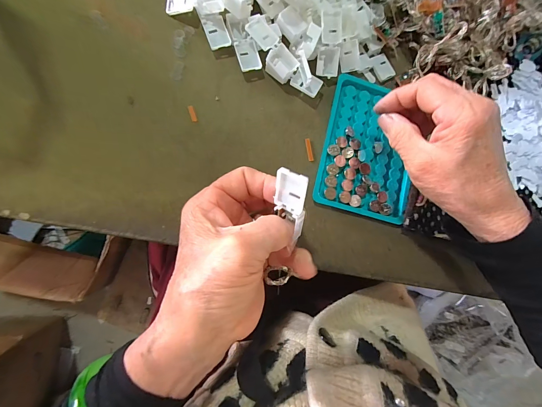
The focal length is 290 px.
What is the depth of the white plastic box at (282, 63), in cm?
26.7
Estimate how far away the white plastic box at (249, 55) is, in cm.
26.5
